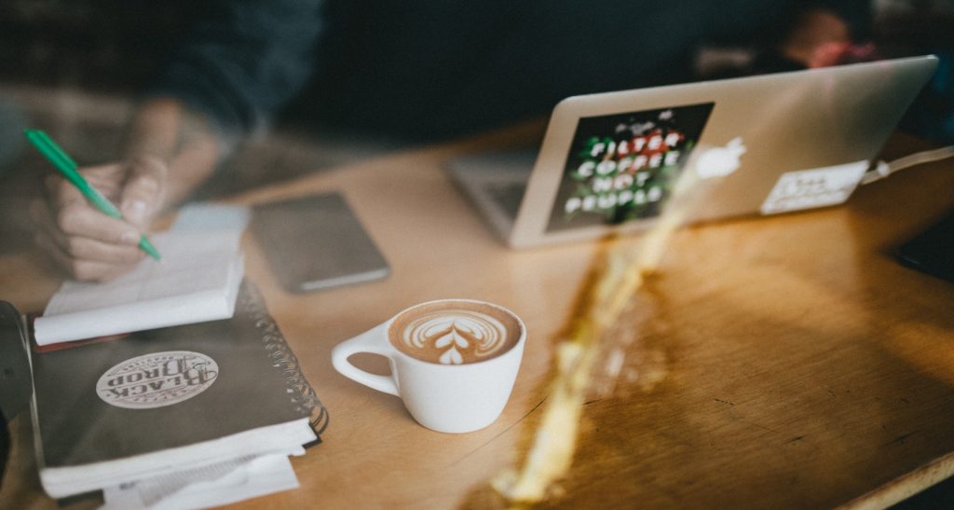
Of the white coffee cup and the notebook at pixel 703,140, which lies nearer to the camera? The white coffee cup
From the smartphone at pixel 317,243, how far is pixel 727,264? (in centimeters) Around 31.0 centimetres
Between the smartphone at pixel 317,243 and the spiral notebook at pixel 170,401, which is at greater depth? The smartphone
Is it pixel 727,264 or the white notepad that's farther from the camera? Pixel 727,264
distance from camera to the green pen? (in centimeters) Around 54.3 centimetres
Where along the depth axis is pixel 544,282, counting from the camera? (in centimeters) Around 60.4 centimetres
If I drew a straight line from the spiral notebook at pixel 170,401 to the green pen at pixel 79,181, how long would it be? (in centimeters) Around 18.1 centimetres
I'd like the distance from the camera to pixel 101,409. (in centimeters) Around 44.7 centimetres
